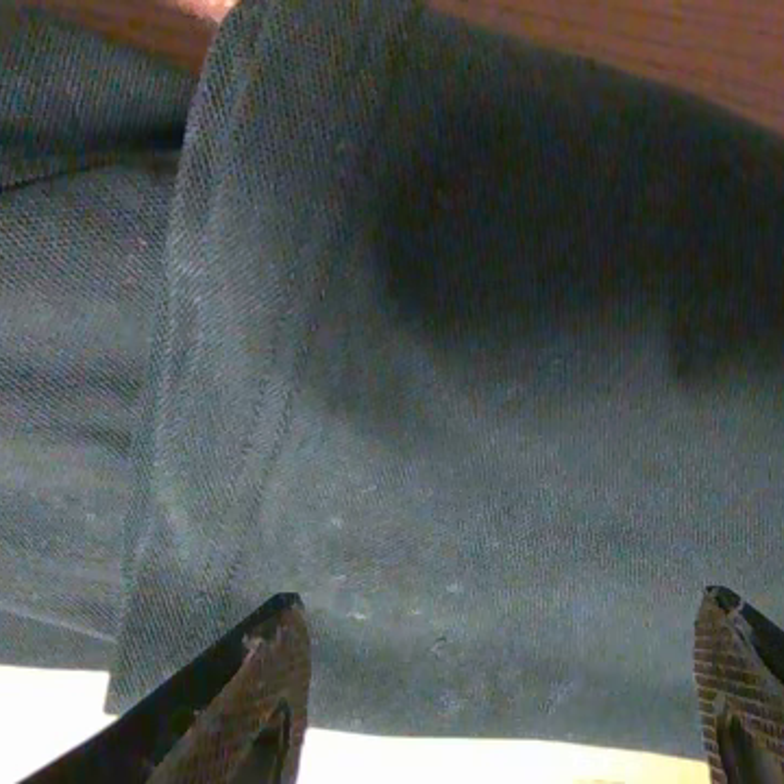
Moving straight along its axis, the tool tip reaches the level of the fabric located at (475, 356) after 7cm.
